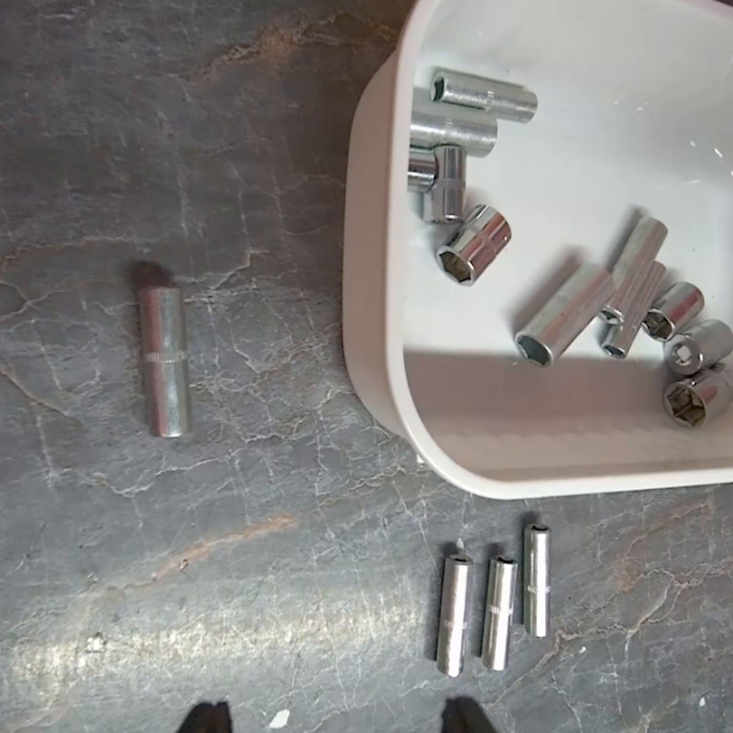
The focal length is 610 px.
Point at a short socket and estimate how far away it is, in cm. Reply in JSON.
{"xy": [475, 244], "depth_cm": 24.3}
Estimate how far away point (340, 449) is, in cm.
24.7
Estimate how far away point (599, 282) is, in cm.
27.0
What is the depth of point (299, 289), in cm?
23.6
